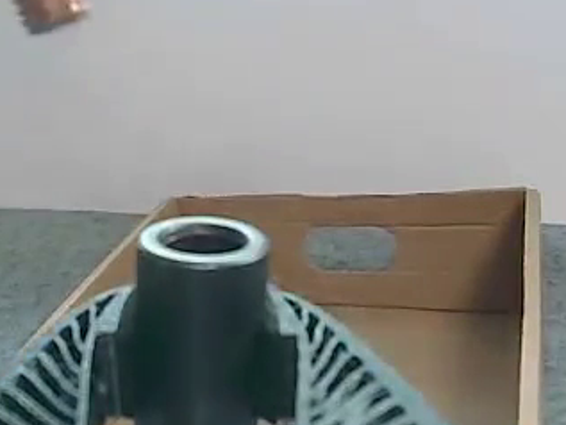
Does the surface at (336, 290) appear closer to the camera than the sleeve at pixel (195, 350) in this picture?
no
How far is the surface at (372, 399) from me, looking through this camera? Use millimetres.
Approximately 102mm.
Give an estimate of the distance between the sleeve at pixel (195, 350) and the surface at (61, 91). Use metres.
Approximately 0.488m.
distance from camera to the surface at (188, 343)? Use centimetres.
11.5cm, roughly.
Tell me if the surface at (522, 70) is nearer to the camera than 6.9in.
no
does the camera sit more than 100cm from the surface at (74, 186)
no
